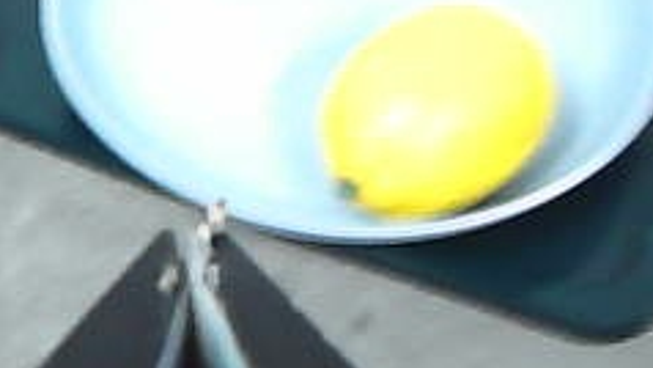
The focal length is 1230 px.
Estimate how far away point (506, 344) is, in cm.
34.0
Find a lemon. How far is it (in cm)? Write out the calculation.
Pixel: (440, 102)
Edges: (327, 165), (543, 57)
Span in the image = √((543 - 327)² + (165 - 57)²) = 241 px
Real span ≈ 6.9 cm
Depth = focal length × real span / span in the image = 1230 × 6.9 / 241 = 35.2 cm
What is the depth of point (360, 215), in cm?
35.6
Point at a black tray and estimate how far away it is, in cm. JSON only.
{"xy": [588, 267], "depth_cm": 35.0}
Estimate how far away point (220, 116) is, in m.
0.393
